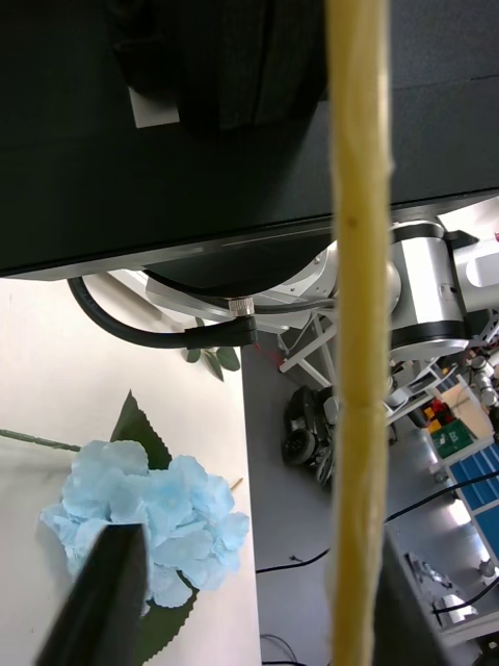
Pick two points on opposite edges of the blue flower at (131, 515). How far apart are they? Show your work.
True size: about 15.7 cm
Opposite edges: (62, 491), (237, 553)
Apparent size = sqrt((237 - 62)^2 + (553 - 491)^2) = 186 px
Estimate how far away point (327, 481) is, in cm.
246.9
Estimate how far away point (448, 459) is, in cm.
440.1
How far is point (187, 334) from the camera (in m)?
0.17
